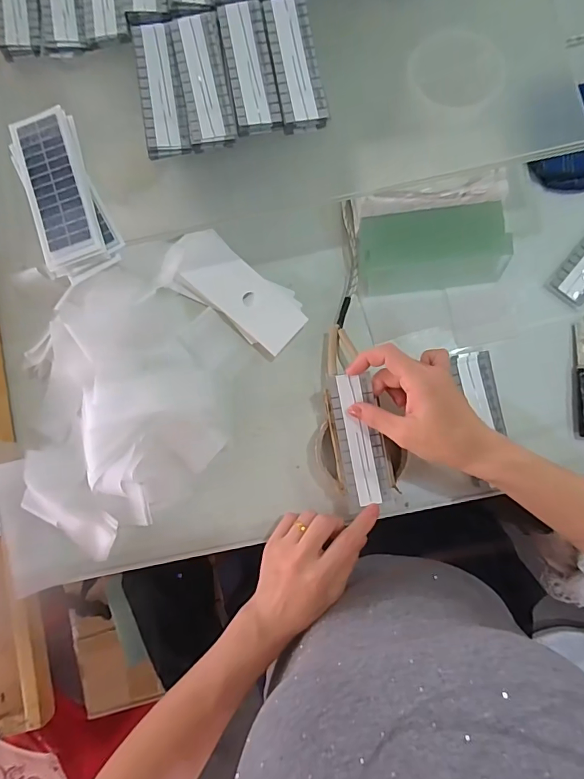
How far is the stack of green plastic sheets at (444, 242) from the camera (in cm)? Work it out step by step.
Opposite edges: (358, 259), (512, 240)
Actual size ≈ 16.2 cm
Size in the image = sqrt((512 - 358)^2 + (259 - 240)^2) = 155 px
Focal length ≈ 440 px
Distance from the camera = focal length * actual size / size in the image = 440 * 16.2 / 155 = 46.0 cm
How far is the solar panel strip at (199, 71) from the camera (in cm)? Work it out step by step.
Opposite edges: (191, 15), (215, 145)
Actual size ≈ 12.2 cm
Size in the image = sqrt((215 - 191)^2 + (145 - 15)^2) = 132 px
Distance from the camera = focal length * actual size / size in the image = 440 * 12.2 / 132 = 40.7 cm
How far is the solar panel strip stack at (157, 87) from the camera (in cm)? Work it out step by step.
Opposite edges: (150, 21), (170, 156)
Actual size ≈ 12.7 cm
Size in the image = sqrt((170 - 150)^2 + (156 - 21)^2) = 136 px
Distance from the camera = focal length * actual size / size in the image = 440 * 12.7 / 136 = 41.1 cm
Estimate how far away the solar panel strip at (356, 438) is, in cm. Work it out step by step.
Opposite edges: (343, 374), (369, 505)
Actual size ≈ 12.6 cm
Size in the image = sqrt((369 - 343)^2 + (505 - 374)^2) = 134 px
Distance from the camera = focal length * actual size / size in the image = 440 * 12.6 / 134 = 41.4 cm
